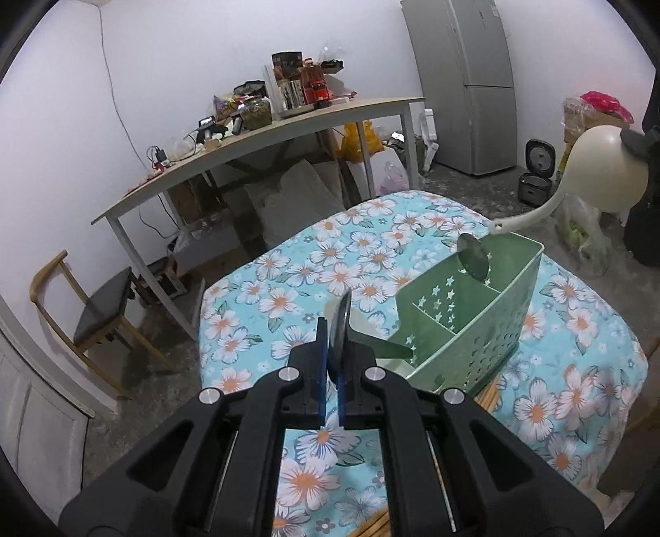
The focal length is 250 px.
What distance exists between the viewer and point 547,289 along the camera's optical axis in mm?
277

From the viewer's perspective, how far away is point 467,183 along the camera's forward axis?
5.552 feet

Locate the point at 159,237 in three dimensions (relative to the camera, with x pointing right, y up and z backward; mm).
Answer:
(-1414, 205, -1737)

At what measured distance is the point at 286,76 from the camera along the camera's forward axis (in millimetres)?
1248

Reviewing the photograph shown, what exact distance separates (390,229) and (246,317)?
314mm

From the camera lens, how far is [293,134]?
0.685 m

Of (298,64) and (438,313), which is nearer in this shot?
(438,313)

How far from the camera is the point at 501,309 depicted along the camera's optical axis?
0.159 metres

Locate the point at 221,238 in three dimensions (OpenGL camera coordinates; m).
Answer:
(-0.449, 0.100, -0.968)

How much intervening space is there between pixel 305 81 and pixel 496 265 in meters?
1.202

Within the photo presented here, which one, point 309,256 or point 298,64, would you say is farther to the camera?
point 298,64

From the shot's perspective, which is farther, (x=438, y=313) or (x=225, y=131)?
(x=225, y=131)

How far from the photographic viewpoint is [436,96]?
5.467 feet

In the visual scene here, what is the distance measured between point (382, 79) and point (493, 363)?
2260 mm

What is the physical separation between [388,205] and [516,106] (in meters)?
2.151

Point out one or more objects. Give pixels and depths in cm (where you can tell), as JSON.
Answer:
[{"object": "metal spoon", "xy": [472, 258], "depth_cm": 20.2}, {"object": "cream ladle", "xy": [606, 173]}, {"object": "green caddy", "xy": [474, 326], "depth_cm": 14.7}, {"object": "wooden chopsticks", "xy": [489, 397], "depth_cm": 20.5}]

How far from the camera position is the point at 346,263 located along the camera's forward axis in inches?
17.36

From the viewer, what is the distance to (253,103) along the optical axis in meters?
0.871
